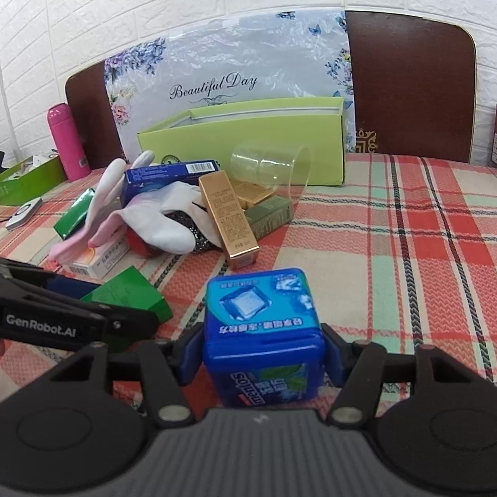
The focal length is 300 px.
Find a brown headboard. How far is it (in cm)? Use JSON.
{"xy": [412, 67], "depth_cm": 34.0}
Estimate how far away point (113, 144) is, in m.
0.579
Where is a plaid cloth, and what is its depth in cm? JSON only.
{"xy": [430, 251], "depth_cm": 23.3}
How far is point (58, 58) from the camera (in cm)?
48.4
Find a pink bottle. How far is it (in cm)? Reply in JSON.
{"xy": [66, 138], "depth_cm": 53.6}
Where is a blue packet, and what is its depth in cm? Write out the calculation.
Pixel: (264, 346)
Edge pixels: (204, 345), (321, 332)
Size in the image = sqrt((321 - 204)^2 + (345 - 332)^2) = 118 px
Physical size: about 4.7 cm
Distance = focal length * physical size / size in the image = 300 * 4.7 / 118 = 11.9 cm
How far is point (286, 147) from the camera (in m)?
0.304
